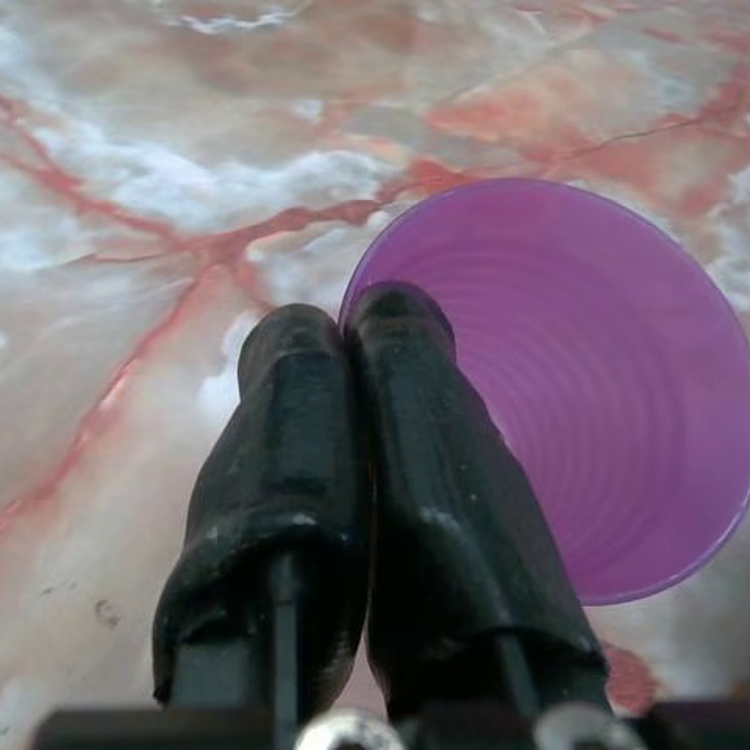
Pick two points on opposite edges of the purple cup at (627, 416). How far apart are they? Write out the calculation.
Actual size ≈ 7.6 cm
Opposite edges: (443, 194), (727, 537)
Apparent size = √((727 − 443)² + (537 − 194)²) = 445 px
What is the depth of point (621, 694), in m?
0.16
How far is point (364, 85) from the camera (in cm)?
33.4
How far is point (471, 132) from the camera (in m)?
0.32
